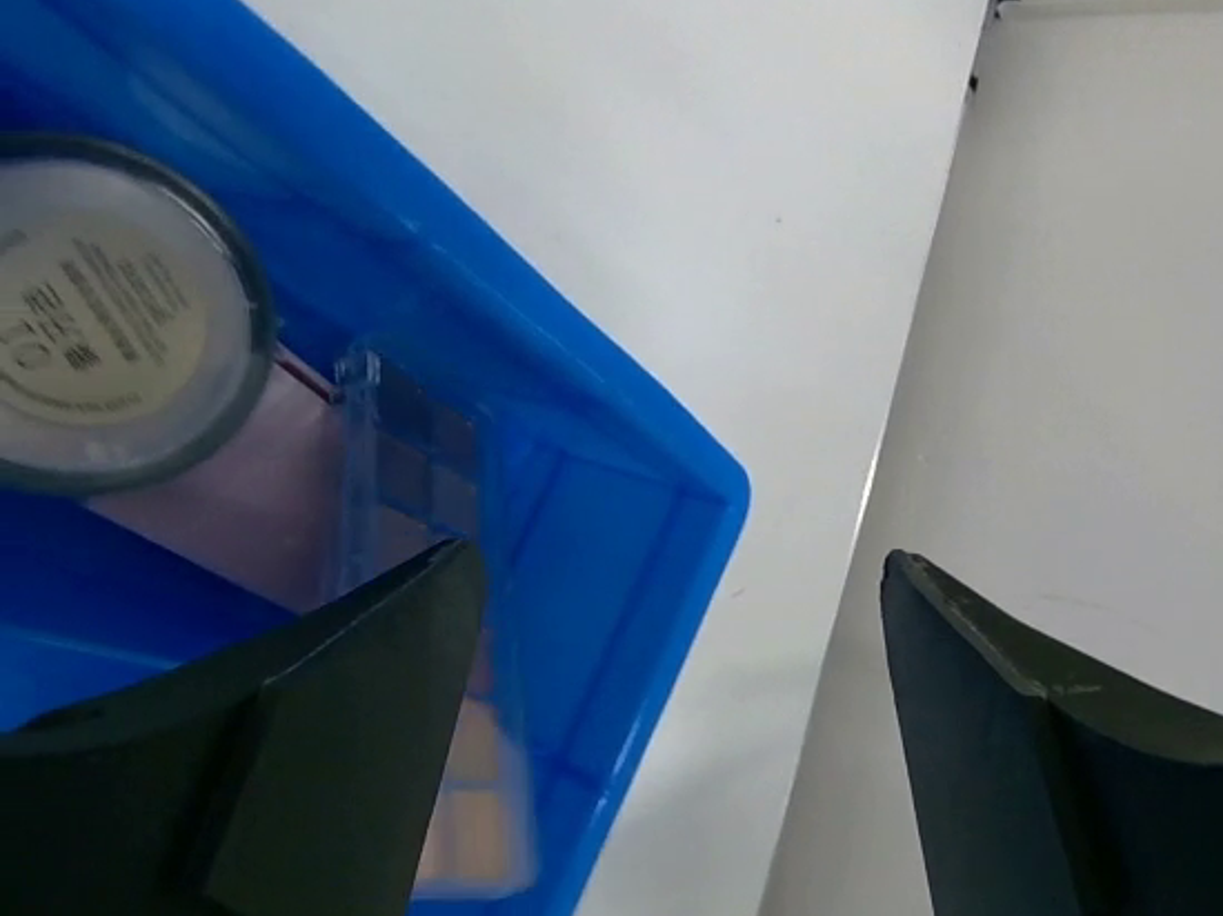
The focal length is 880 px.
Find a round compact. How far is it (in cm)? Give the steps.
Pixel: (136, 303)
Edges: (137, 156), (137, 485)
Apparent size = 485 − 156 = 329 px
Real size ≈ 5.7 cm
Depth = focal length × real size ÷ apparent size = 880 × 5.7 ÷ 329 = 15.2 cm
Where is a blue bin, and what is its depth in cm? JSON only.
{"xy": [125, 47], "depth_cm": 11.6}
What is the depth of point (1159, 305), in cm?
49.5
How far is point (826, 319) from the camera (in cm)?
41.8
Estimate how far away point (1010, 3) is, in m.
0.554
